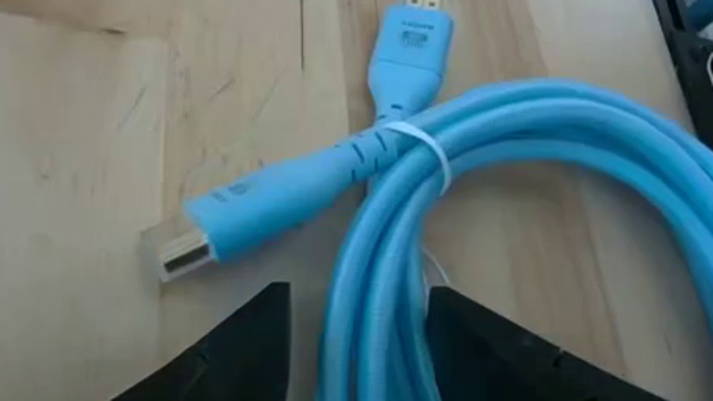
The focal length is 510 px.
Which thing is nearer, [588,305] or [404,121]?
[404,121]

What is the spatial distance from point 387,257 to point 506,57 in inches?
3.68

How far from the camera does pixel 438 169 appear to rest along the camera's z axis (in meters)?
0.111

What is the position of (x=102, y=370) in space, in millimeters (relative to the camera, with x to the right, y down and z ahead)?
(-46, 31, 87)

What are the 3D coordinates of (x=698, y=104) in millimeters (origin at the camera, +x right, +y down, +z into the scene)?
(115, -32, 183)

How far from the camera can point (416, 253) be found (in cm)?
11.0

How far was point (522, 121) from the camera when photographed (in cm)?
12.2

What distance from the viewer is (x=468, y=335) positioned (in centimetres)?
8.5

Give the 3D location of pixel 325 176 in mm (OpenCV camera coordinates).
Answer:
(-6, -5, 100)

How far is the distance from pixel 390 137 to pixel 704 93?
0.135 m

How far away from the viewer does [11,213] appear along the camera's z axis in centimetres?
8.9

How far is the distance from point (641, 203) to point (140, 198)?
0.463ft

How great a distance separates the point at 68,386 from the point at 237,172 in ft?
0.176

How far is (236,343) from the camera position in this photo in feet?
0.250

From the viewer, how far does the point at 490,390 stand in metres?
0.077

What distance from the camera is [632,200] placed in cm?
15.8

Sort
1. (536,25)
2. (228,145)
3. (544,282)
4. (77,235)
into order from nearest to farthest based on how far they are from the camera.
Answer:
(77,235)
(228,145)
(544,282)
(536,25)

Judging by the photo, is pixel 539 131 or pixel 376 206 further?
pixel 539 131

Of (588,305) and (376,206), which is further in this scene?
(588,305)

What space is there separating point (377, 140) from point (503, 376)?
53mm

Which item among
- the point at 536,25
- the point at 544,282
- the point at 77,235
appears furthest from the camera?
the point at 536,25

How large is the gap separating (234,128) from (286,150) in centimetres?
1.3

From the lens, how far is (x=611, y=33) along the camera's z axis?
18.6cm
